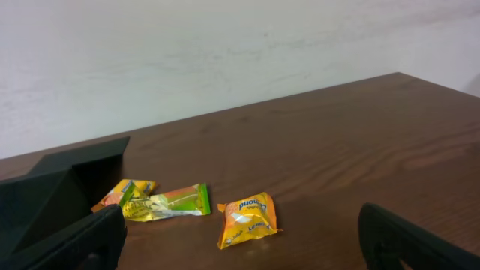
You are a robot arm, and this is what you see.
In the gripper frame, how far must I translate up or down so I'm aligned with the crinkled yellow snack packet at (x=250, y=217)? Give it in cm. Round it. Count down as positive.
12
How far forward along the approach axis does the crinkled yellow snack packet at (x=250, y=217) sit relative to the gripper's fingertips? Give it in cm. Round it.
13
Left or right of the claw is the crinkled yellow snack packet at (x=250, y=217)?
right
